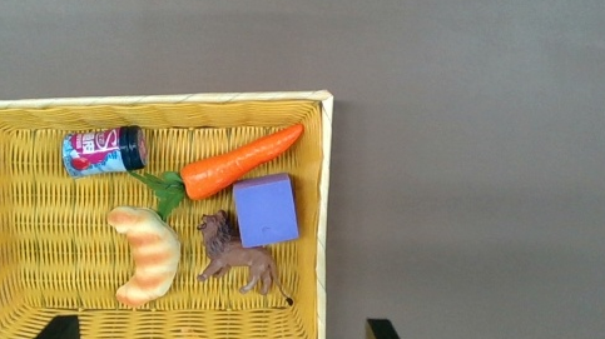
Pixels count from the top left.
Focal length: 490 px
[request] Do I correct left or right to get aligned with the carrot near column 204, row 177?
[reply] Left
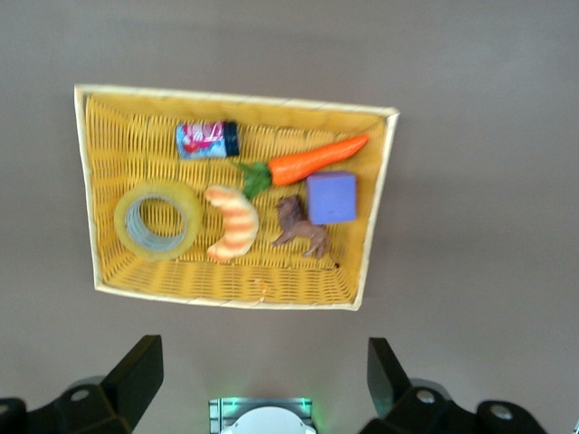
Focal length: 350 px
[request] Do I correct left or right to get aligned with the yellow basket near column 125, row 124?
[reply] Left
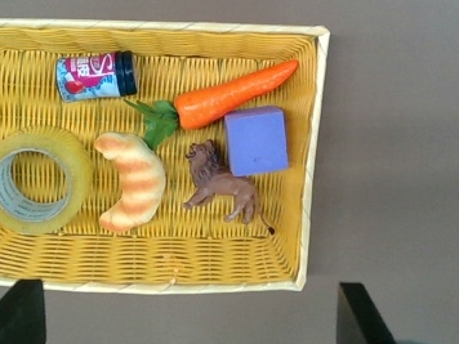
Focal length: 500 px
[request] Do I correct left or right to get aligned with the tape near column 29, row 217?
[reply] Left
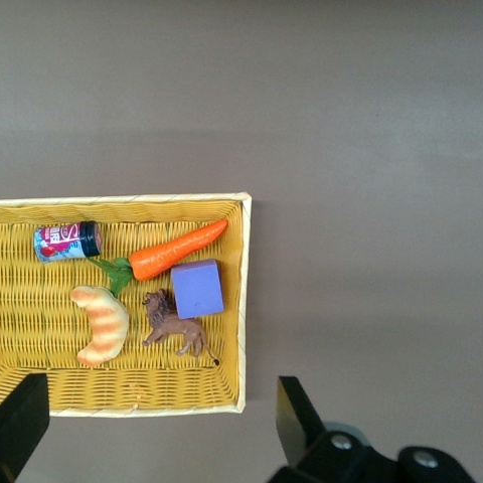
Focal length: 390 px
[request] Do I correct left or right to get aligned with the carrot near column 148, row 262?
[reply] Left
